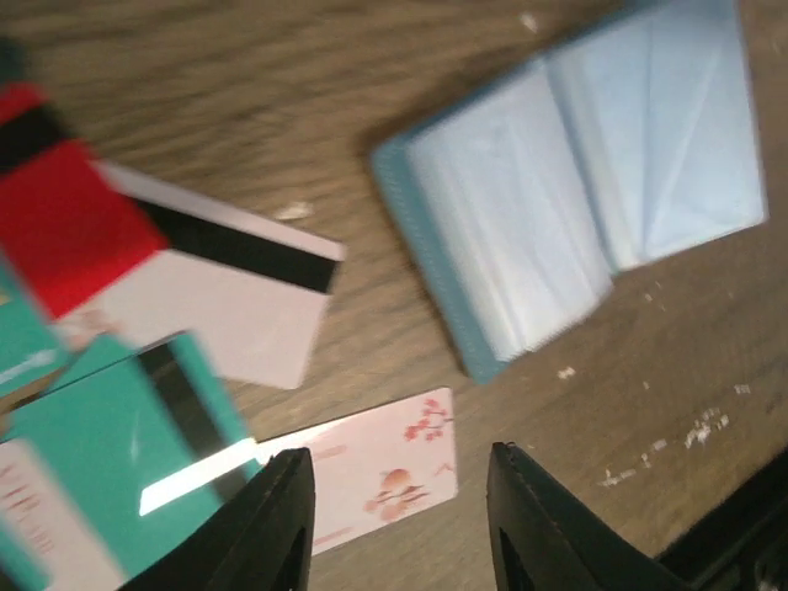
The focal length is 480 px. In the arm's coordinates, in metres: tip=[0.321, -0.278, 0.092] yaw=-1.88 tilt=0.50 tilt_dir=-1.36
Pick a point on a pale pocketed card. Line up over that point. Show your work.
Pale pocketed card: pixel (384, 461)
Where the gripper would land: (299, 357)
Gap right in the image ≈ 0.033 m
Gap up in the image ≈ -0.049 m
Image right, in the arm's axes = (cos(yaw), sin(yaw)) = (cos(-1.88), sin(-1.88)) = (-0.304, -0.953)
Image up, in the arm's axes = (-sin(yaw), cos(yaw)) = (0.953, -0.304)
Move = gap right * image right + gap up * image up = 0.033 * (-0.304, -0.953) + (-0.049) * (0.953, -0.304) = (-0.057, -0.017) m
New position = tip + move = (0.321, -0.278) + (-0.057, -0.017) = (0.264, -0.295) m
Length of the move = sqrt((-0.057)^2 + (-0.017)^2) = 0.059 m
Already lined up (within 0.02 m)? 0.059 >= 0.02, so no
